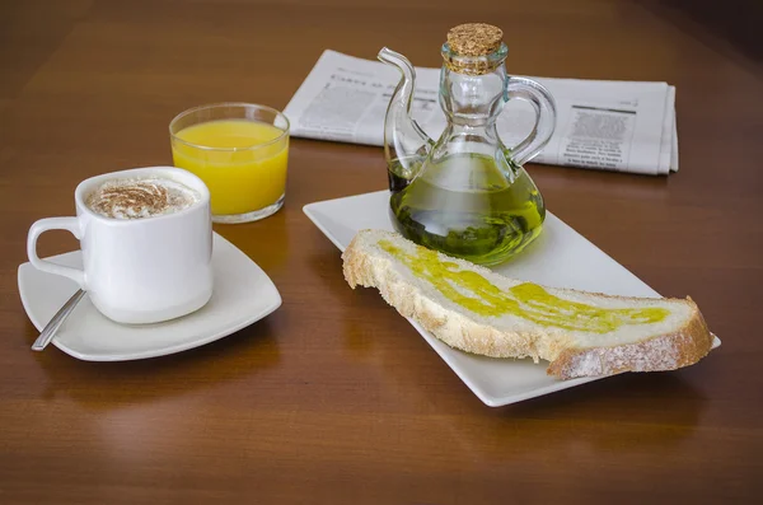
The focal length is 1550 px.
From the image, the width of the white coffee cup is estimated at 7.8 centimetres.
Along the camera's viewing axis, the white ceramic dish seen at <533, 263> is 84.3 centimetres out.
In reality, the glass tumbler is 7.7 centimetres wide.
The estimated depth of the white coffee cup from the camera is 75.5 centimetres.
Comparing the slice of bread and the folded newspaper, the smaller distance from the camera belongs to the slice of bread.
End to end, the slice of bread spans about 18.1 centimetres.
